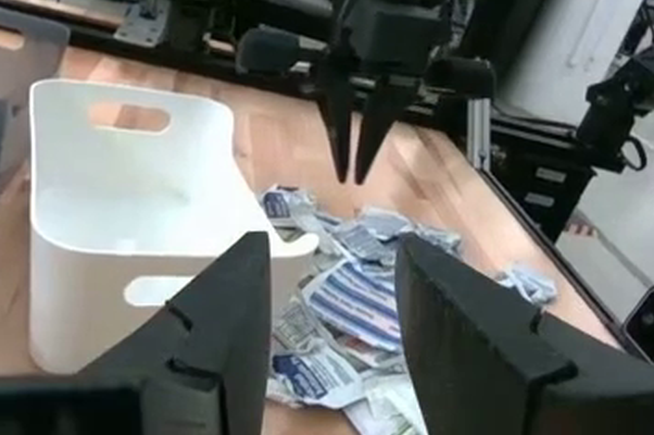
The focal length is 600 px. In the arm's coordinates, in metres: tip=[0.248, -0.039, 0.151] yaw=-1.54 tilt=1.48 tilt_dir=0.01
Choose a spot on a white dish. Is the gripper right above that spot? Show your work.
White dish: at (134, 213)
Spot straight below the gripper: below the picture
Gap right in the picture ≈ -0.073 m
Gap up in the picture ≈ 0.279 m
Picture right, in the arm's axes = (cos(yaw), sin(yaw)) = (cos(-1.54), sin(-1.54)) = (0.031, -1.000)
Picture up, in the arm's axes = (-sin(yaw), cos(yaw)) = (1.000, 0.031)
Move = gap right * picture right + gap up * picture up = -0.073 * (0.031, -1.000) + 0.279 * (1.000, 0.031) = (0.277, 0.082) m
Target = tip + move = (0.248, -0.039) + (0.277, 0.082) = (0.525, 0.043) m
Distance to move = sqrt(0.277^2 + 0.082^2) = 0.289 m
Lined up (within 0.02 m)? 0.289 >= 0.02, so no
